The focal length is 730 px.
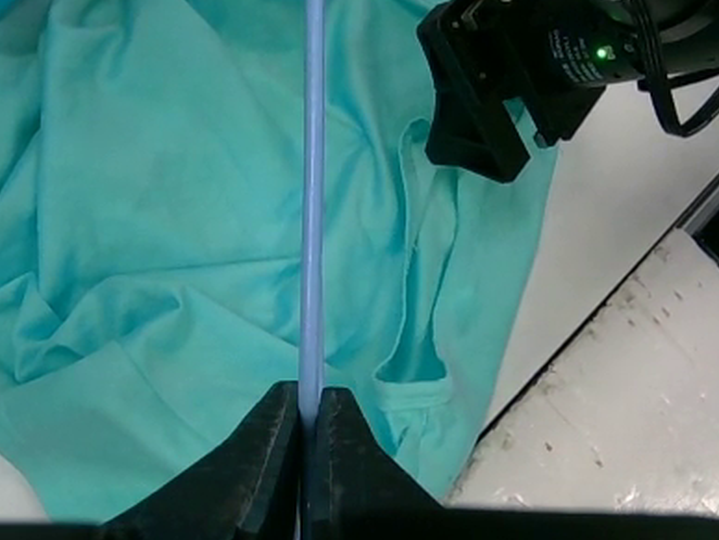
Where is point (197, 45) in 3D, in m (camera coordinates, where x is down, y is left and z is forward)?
(-0.124, 0.090, 0.406)

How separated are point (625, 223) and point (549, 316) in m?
0.10

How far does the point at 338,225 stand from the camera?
1.457 ft

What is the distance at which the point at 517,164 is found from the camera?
1.333ft

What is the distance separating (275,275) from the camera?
0.42m

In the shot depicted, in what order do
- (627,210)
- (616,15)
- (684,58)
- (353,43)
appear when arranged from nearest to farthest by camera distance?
(616,15), (684,58), (353,43), (627,210)

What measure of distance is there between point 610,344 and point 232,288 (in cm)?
25.4

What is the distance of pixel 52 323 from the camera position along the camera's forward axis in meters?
0.37

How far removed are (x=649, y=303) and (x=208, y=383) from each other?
30.8 centimetres

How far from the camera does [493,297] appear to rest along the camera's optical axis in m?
0.45

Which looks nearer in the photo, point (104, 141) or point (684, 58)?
point (684, 58)

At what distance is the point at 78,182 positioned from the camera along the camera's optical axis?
0.38 meters

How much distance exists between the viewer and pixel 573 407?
1.526 feet

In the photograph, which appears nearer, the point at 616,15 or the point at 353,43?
the point at 616,15

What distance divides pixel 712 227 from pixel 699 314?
0.07 meters

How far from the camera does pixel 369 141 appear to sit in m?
0.46

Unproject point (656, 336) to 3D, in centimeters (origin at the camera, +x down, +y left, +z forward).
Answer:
(4.6, -20.3, 49.8)
